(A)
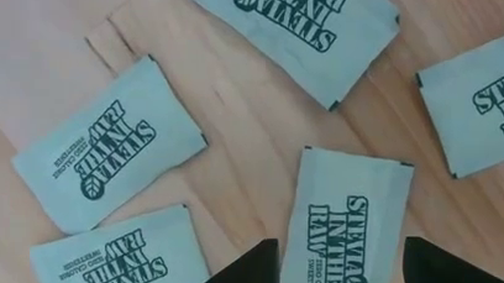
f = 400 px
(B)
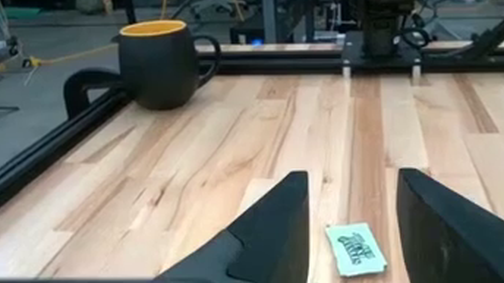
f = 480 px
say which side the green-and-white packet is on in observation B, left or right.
Right.
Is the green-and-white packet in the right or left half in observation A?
Left.
